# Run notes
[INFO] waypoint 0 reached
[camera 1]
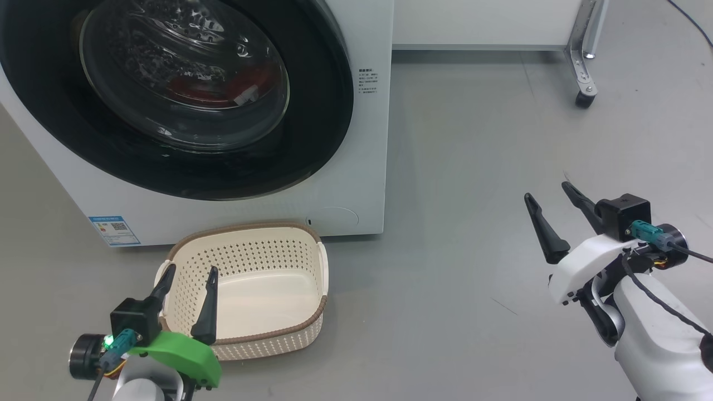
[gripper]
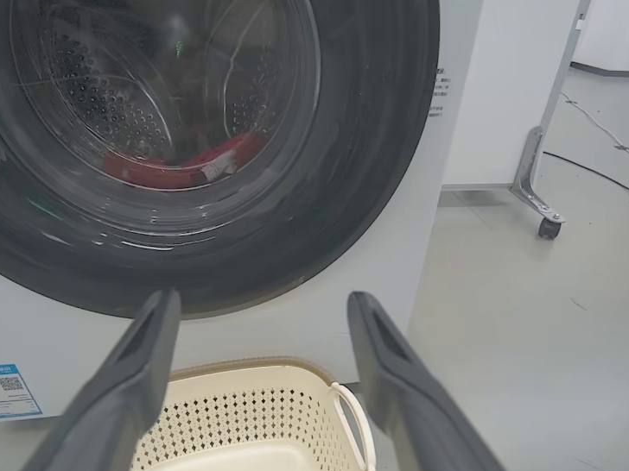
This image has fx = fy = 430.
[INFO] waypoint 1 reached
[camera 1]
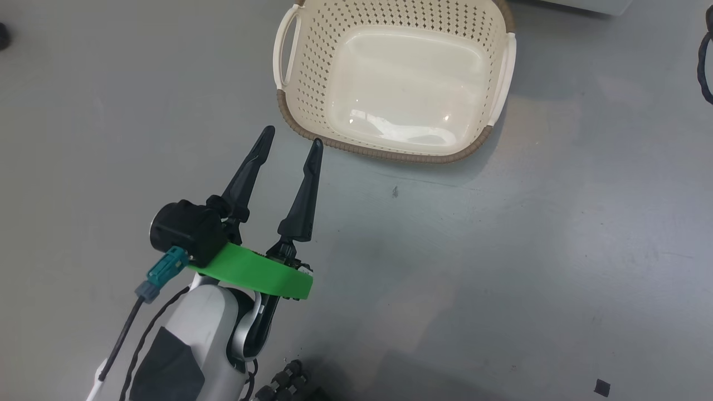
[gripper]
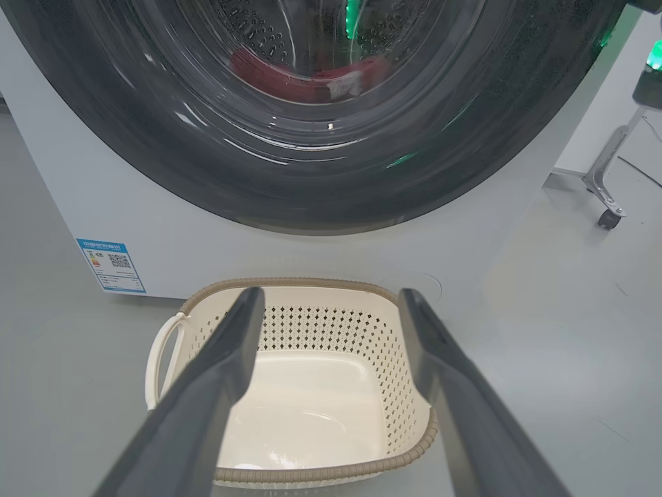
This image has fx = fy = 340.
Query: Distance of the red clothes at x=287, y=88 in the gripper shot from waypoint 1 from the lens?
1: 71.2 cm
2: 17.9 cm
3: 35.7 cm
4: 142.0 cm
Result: 3
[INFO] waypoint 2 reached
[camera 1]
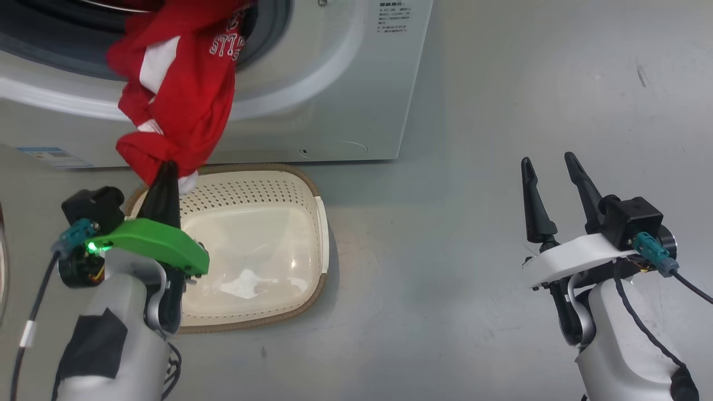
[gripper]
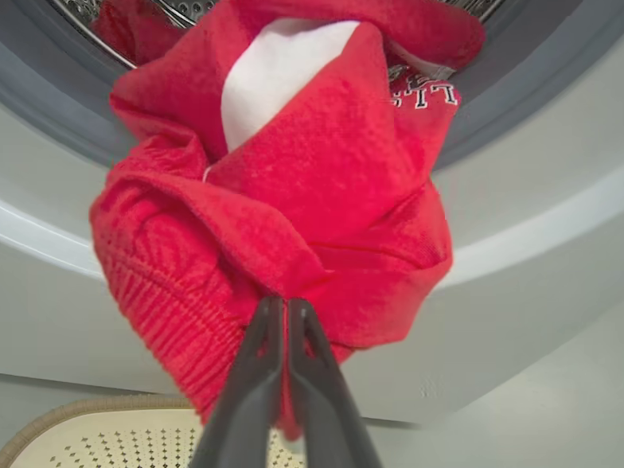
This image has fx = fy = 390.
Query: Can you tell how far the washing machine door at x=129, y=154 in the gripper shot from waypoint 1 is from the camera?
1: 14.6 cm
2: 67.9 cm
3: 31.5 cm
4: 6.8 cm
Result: 3
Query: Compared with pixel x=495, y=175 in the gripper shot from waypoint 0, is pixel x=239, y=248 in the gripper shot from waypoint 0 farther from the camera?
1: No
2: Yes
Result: 1
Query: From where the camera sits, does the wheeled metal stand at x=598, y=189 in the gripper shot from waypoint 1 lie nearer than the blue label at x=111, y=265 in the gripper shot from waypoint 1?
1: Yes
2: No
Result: 2
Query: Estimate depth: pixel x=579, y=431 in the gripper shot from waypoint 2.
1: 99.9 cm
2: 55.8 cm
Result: 2
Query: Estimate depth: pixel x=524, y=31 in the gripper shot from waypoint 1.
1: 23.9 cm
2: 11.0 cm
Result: 1
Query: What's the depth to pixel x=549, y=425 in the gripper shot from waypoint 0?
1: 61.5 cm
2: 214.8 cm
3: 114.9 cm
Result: 1
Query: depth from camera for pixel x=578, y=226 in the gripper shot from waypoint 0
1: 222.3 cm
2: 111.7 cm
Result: 2
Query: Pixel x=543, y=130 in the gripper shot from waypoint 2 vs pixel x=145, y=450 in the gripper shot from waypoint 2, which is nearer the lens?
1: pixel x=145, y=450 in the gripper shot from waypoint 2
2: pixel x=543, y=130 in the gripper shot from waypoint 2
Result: 2
